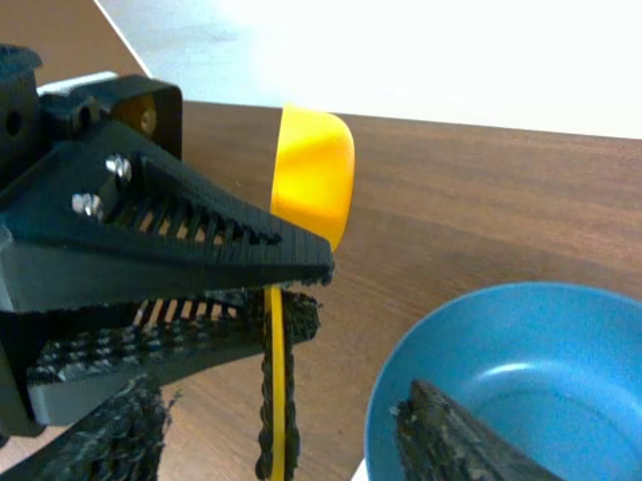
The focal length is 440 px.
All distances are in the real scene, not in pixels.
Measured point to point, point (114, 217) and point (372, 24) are 18 inches apart.
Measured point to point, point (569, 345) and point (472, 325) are 2 inches apart.
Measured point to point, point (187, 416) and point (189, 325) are 12 inches apart.
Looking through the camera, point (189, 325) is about 5 inches away.
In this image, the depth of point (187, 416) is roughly 15 inches.
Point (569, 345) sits 10 inches from the camera.
